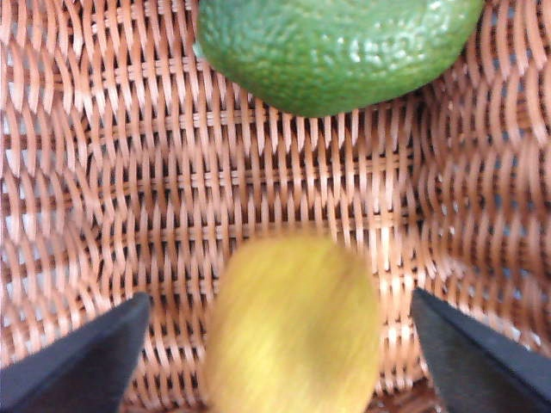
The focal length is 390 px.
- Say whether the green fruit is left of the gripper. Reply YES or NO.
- NO
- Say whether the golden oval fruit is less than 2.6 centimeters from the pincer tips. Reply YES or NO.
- YES
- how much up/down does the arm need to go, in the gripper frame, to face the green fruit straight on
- 7 centimeters up in the wrist view.
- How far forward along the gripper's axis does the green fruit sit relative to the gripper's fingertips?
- Approximately 1 centimeter.
